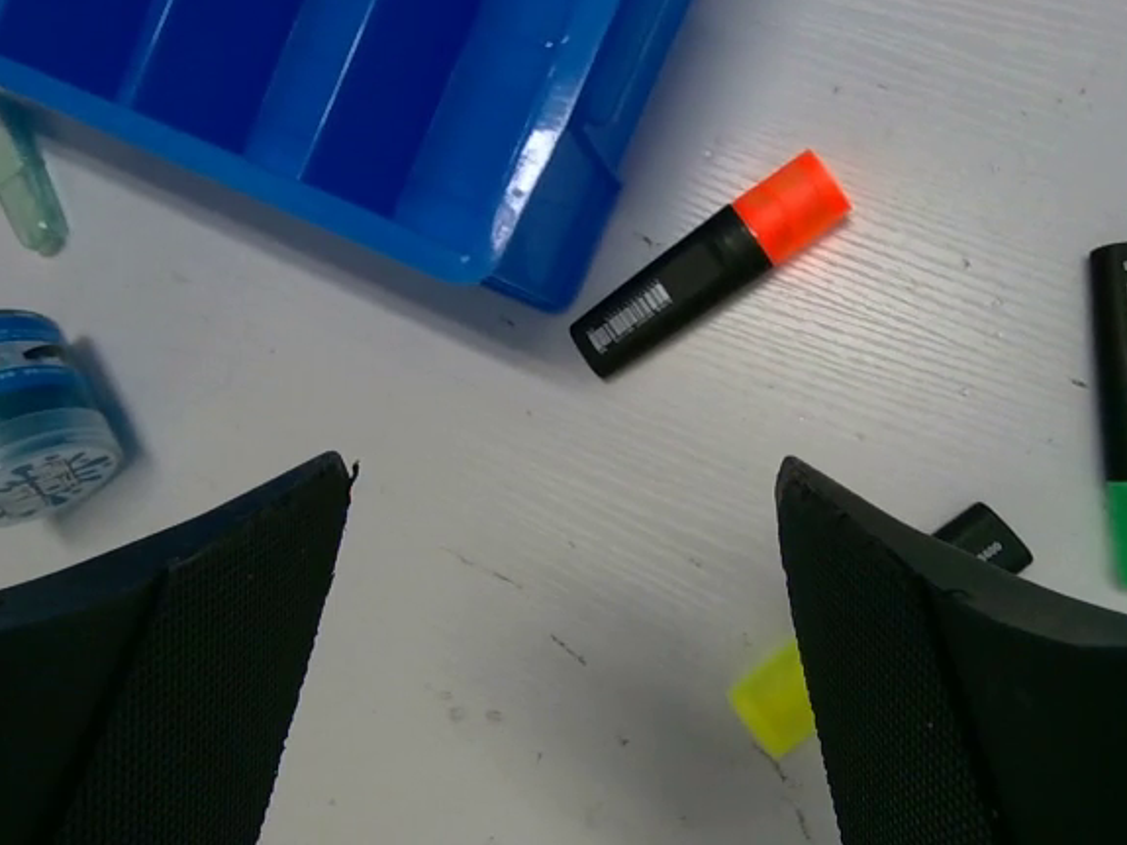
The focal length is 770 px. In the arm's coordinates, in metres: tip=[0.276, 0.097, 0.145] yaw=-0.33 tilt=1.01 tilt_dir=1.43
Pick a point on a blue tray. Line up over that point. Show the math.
Blue tray: pixel (424, 81)
Spot straight below the gripper: (679, 470)
Gap right in the picture ≈ -0.095 m
Gap up in the picture ≈ 0.148 m
Picture right, in the arm's axes = (cos(yaw), sin(yaw)) = (cos(-0.33), sin(-0.33)) = (0.946, -0.324)
Picture up, in the arm's axes = (-sin(yaw), cos(yaw)) = (0.324, 0.946)
Move = gap right · picture right + gap up · picture up = -0.095 · (0.946, -0.324) + 0.148 · (0.324, 0.946) = (-0.042, 0.171) m
New position = tip + move = (0.276, 0.097) + (-0.042, 0.171) = (0.234, 0.268) m
Length of the move = √((-0.042)² + 0.171²) = 0.176 m
Already lined up (within 0.02 m)? 0.176 ≥ 0.02, so no
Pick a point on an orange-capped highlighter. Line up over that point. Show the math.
Orange-capped highlighter: pixel (798, 204)
Spot straight below the gripper: (679, 470)
Gap right in the picture ≈ 0.044 m
Gap up in the picture ≈ 0.089 m
Picture right, in the arm's axes = (cos(yaw), sin(yaw)) = (cos(-0.33), sin(-0.33)) = (0.946, -0.324)
Picture up, in the arm's axes = (-sin(yaw), cos(yaw)) = (0.324, 0.946)
Move = gap right · picture right + gap up · picture up = 0.044 · (0.946, -0.324) + 0.089 · (0.324, 0.946) = (0.070, 0.070) m
New position = tip + move = (0.276, 0.097) + (0.070, 0.070) = (0.346, 0.167) m
Length of the move = √(0.070² + 0.070²) = 0.099 m
Already lined up (within 0.02 m)? 0.099 ≥ 0.02, so no
